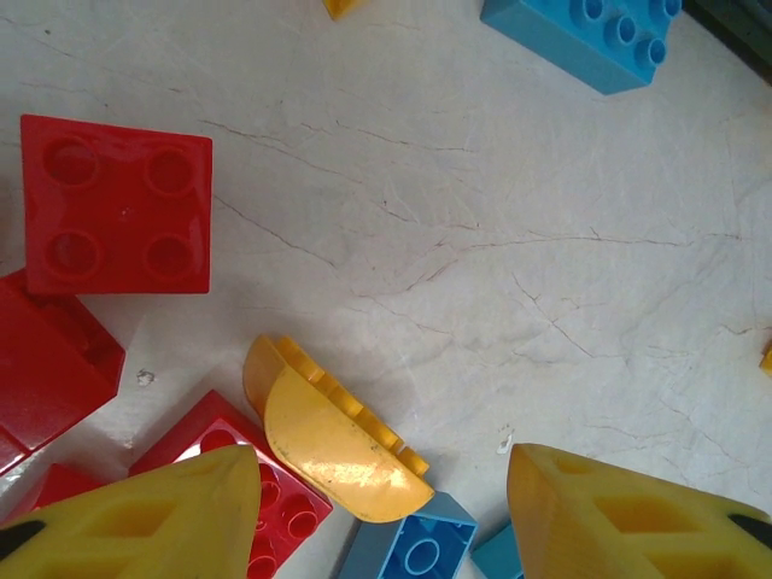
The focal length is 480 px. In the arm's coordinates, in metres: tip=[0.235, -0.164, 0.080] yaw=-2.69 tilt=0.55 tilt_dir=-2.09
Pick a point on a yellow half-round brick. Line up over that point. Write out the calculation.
Yellow half-round brick: at (340, 437)
Spot straight below the gripper: (325, 412)
Gap right in the image ≈ 0.003 m
Gap up in the image ≈ -0.007 m
Image right, in the arm's axes = (cos(yaw), sin(yaw)) = (cos(-2.69), sin(-2.69)) = (-0.900, -0.436)
Image up, in the arm's axes = (-sin(yaw), cos(yaw)) = (0.436, -0.900)
Move = gap right × image right + gap up × image up = 0.003 × (-0.900, -0.436) + (-0.007) × (0.436, -0.900) = (-0.006, 0.005) m
New position = tip + move = (0.235, -0.164) + (-0.006, 0.005) = (0.229, -0.159) m
Distance to move = √((-0.006)² + 0.005²) = 0.008 m
Lined up before moving (within 0.02 m)? 0.008 < 0.02, so yes
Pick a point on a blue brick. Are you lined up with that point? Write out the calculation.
Blue brick: at (425, 549)
Spot straight below the gripper: (325, 412)
Gap right in the image ≈ 0.037 m
Gap up in the image ≈ -0.060 m
Image right, in the arm's axes = (cos(yaw), sin(yaw)) = (cos(-2.69), sin(-2.69)) = (-0.900, -0.436)
Image up, in the arm's axes = (-sin(yaw), cos(yaw)) = (0.436, -0.900)
Move = gap right × image right + gap up × image up = 0.037 × (-0.900, -0.436) + (-0.060) × (0.436, -0.900) = (-0.059, 0.038) m
New position = tip + move = (0.235, -0.164) + (-0.059, 0.038) = (0.176, -0.126) m
Distance to move = √((-0.059)² + 0.038²) = 0.070 m
Lined up (within 0.02 m)? 0.070 ≥ 0.02, so no
